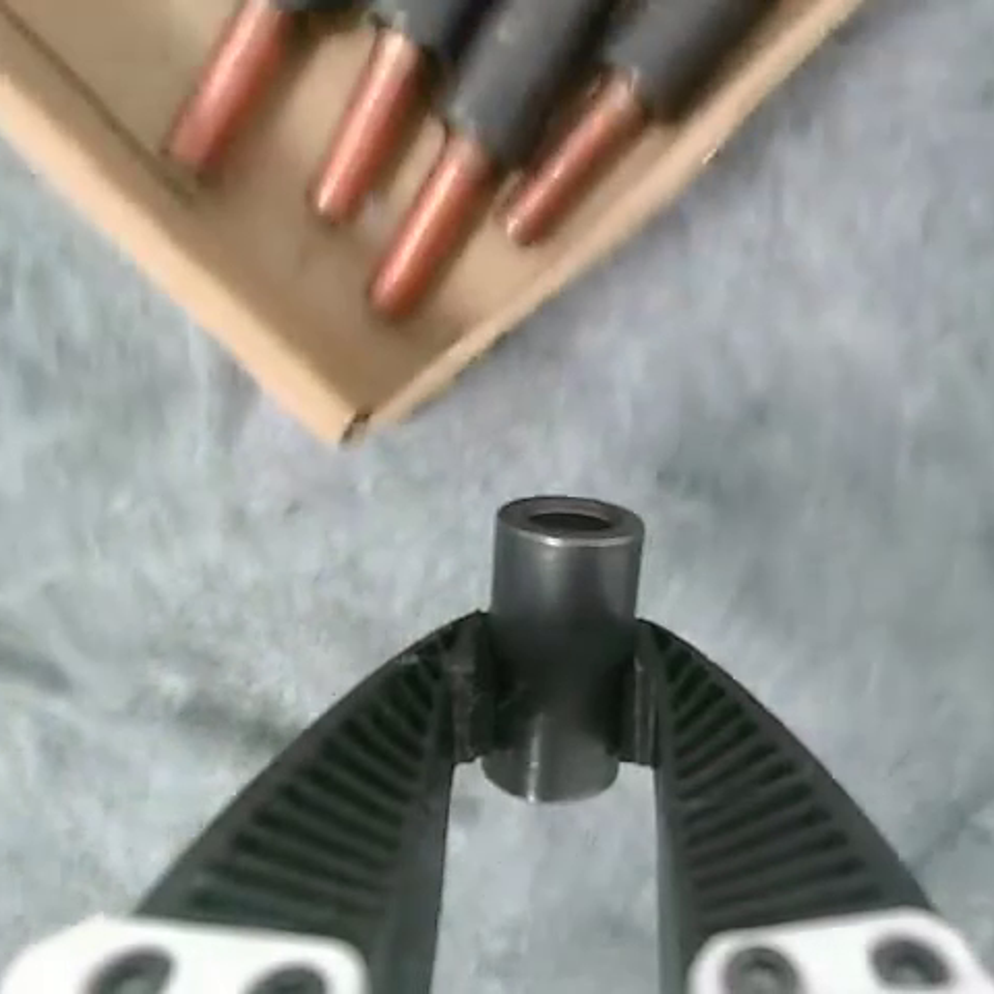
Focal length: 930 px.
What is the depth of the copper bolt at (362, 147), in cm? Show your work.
Real size ≈ 3.3 cm
Endpoints: (332, 220), (409, 39)
Apparent size = √((409 - 332)² + (220 - 39)²) = 197 px
Depth = focal length · real size / apparent size = 930 · 3.3 / 197 = 15.6 cm
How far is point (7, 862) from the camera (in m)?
0.17
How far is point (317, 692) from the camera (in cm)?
17.8
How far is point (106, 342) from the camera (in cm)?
17.0
